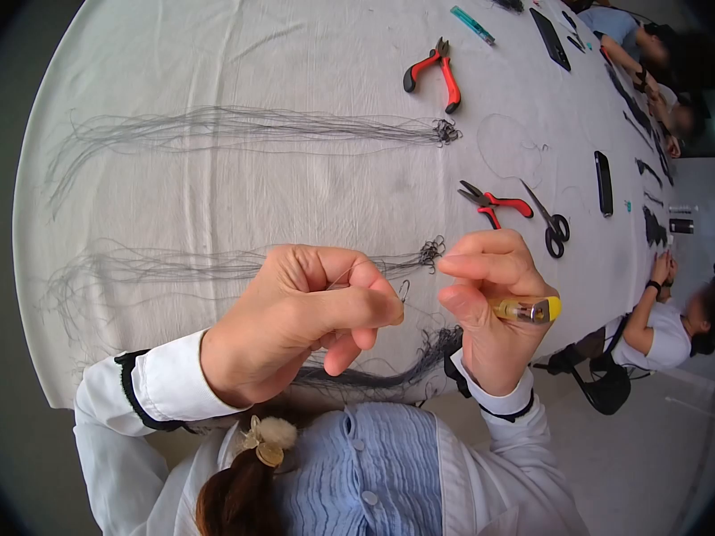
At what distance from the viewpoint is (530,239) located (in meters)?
0.324

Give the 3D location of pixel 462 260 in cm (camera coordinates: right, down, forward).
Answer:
(4.8, -0.3, 11.9)

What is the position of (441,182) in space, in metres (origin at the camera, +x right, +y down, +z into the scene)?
(0.089, -0.091, 0.273)

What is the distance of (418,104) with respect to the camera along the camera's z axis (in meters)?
0.257

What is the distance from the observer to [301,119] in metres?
0.228

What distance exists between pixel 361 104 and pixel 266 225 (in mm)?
152

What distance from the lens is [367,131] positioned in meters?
0.246

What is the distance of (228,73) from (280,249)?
21.1 cm

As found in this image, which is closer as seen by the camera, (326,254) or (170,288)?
(326,254)

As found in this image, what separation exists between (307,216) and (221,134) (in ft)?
0.377

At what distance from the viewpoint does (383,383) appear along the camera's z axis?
0.911 feet

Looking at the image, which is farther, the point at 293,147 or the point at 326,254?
the point at 293,147

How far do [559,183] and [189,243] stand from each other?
1.650 feet

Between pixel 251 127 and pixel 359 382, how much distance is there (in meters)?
0.275

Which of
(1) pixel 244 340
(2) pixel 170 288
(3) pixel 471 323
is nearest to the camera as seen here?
(1) pixel 244 340

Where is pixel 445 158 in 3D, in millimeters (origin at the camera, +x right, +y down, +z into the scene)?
(96, -119, 272)

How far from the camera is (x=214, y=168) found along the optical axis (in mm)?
211

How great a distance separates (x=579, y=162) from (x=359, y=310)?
1.725 feet

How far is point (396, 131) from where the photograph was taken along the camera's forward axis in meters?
0.254

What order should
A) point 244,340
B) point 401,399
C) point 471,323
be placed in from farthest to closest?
1. point 401,399
2. point 471,323
3. point 244,340

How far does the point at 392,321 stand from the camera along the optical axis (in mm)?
128

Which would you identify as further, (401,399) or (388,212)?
(401,399)

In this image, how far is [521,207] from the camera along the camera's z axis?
0.299 metres
